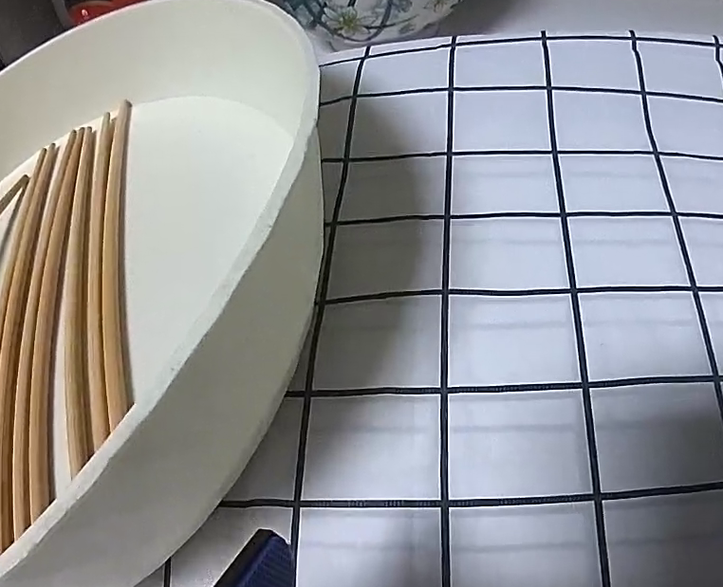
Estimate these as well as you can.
lens-to-spot at column 579, row 453 distance: 17.0 cm
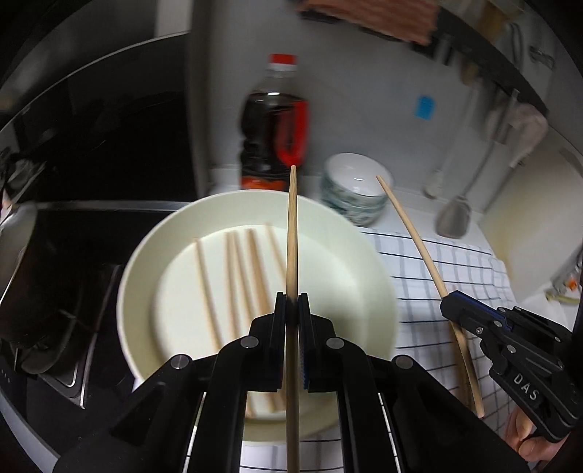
lens-to-spot at column 301, row 130 distance: 26.4 cm
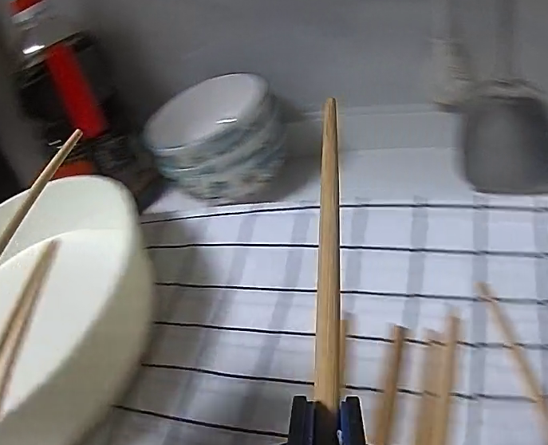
lens-to-spot at column 98, row 139 distance: 46.1 cm
